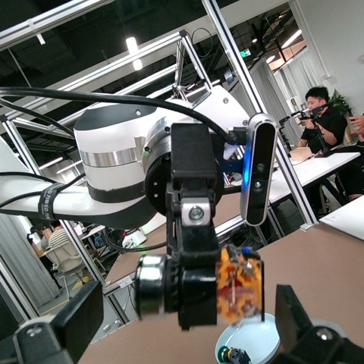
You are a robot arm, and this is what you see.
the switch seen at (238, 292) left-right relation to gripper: Right.
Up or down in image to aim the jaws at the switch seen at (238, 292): Down.
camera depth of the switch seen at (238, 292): 0.186 m.
